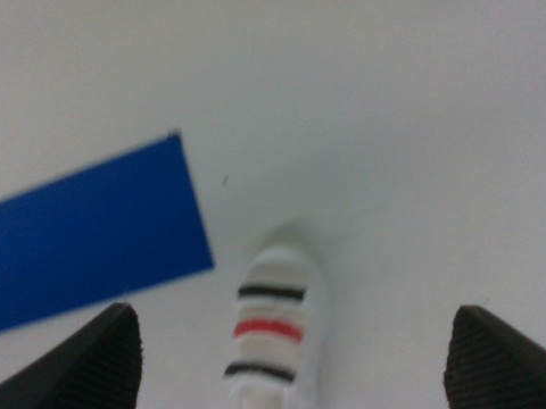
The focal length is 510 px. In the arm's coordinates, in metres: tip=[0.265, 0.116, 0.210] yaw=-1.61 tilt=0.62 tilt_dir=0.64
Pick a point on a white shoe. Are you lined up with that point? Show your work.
White shoe: pixel (276, 324)
Where the gripper would land if lowered straight down: (414, 296)
Error right in the image ≈ -0.064 m
Error up in the image ≈ -0.015 m
Image right, in the arm's axes = (cos(yaw), sin(yaw)) = (cos(-1.61), sin(-1.61)) = (-0.039, -0.999)
Image up, in the arm's axes = (-sin(yaw), cos(yaw)) = (0.999, -0.039)
Move = error right × image right + error up × image up = -0.064 × (-0.039, -0.999) + (-0.015) × (0.999, -0.039) = (-0.012, 0.065) m
New position = tip + move = (0.265, 0.116) + (-0.012, 0.065) = (0.253, 0.181) m
Length of the move = √((-0.012)² + 0.065²) = 0.066 m
Lined up (within 0.02 m)? 0.066 ≥ 0.02, so no
